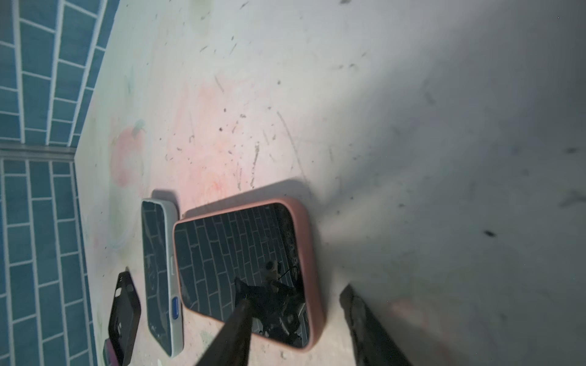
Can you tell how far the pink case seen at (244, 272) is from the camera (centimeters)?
The range from the camera to the pink case seen at (244, 272) is 13.0 centimeters.
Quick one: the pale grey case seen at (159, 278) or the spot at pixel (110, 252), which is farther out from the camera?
For the spot at pixel (110, 252) versus the pale grey case seen at (159, 278), the deeper object is the spot at pixel (110, 252).
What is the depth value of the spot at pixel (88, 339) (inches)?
The distance from the camera to the spot at pixel (88, 339) is 22.2 inches.
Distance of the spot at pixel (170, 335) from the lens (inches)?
In this image, the depth of the spot at pixel (170, 335) is roughly 8.0 inches.
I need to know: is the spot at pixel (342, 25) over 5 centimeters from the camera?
yes
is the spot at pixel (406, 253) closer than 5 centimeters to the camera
no
